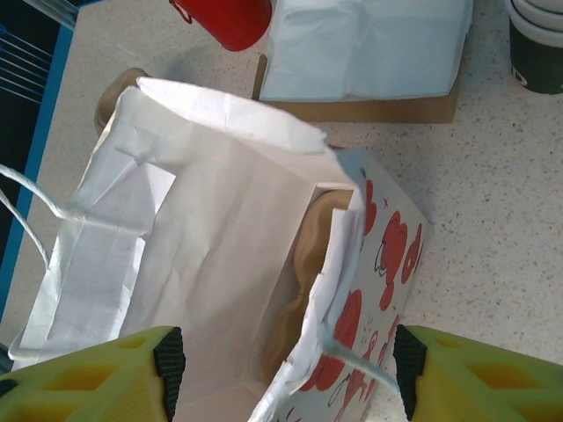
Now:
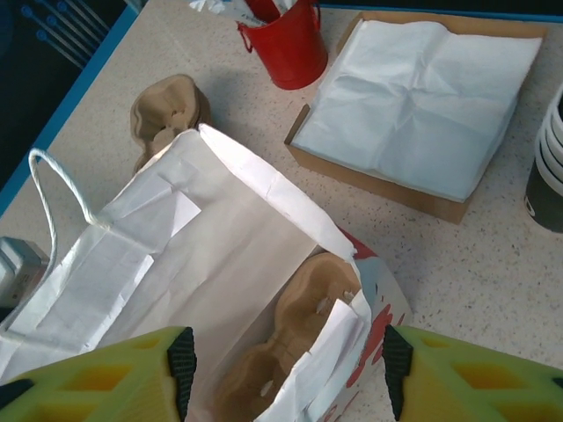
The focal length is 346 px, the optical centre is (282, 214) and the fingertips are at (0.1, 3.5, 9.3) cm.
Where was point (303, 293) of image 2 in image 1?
[316, 240]
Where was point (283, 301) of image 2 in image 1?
[299, 254]
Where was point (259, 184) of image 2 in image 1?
[214, 117]
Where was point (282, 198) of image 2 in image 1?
[241, 119]
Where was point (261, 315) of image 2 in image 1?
[282, 274]
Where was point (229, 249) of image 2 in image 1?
[222, 213]
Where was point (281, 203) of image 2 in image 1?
[241, 126]
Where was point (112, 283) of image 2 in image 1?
[110, 276]
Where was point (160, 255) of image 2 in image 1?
[151, 235]
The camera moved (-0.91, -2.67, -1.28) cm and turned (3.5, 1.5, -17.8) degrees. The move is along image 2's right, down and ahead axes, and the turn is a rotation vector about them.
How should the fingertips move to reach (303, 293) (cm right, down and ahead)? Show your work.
Match in image 1: (316, 240)
Lens distortion: small
Corrected for the turn = (316, 240) rotated by (-3.5, -1.5, 17.8) degrees = (294, 269)
Disparity in y = 269 − 293 = -24 px
Pixels from centre = 269 − 214 = 55 px
Depth = (focal length × move down − pixels from centre × move ahead) / disparity = (346 × (-2.67) − 55 × (-1.28)) / (-24) = (-923.82 − (-70.4)) / (-24) = -853.42 / (-24) = 35.6 cm
Right of the camera = (x − centre x) × depth / focal length = (303 − 282) × 35.6 / 346 = 2.2 cm
Down from the camera = (y − centre y) × depth / focal length = (293 − 214) × 35.6 / 346 = 8.1 cm
Offset = (right, down, depth) − fingertips = (2.2, 8.1, 35.6) − (0.1, 3.5, 9.3) = (2.1, 4.6, 26.3) cm
Between the fingers? no
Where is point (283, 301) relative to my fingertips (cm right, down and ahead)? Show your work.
Match in image 1: (299, 254)
Lens distortion: small
Corrected for the turn = (299, 254) rotated by (-3.5, -1.5, 17.8) degrees = (274, 277)
Disparity in y = 277 − 301 = -24 px
Pixels from centre = 277 − 214 = 63 px
Depth = (focal length × move down − pixels from centre × move ahead) / disparity = (346 × (-2.67) − 63 × (-1.28)) / (-24) = (-923.82 − (-80.64)) / (-24) = -843.18 / (-24) = 35.1 cm
Right of the camera = (x − centre x) × depth / focal length = (283 − 282) × 35.1 / 346 = 0.1 cm
Down from the camera = (y − centre y) × depth / focal length = (301 − 214) × 35.1 / 346 = 8.8 cm
Offset = (right, down, depth) − fingertips = (0.1, 8.8, 35.1) − (0.1, 3.5, 9.3) = (0.0, 5.3, 25.8) cm
Between the fingers? no
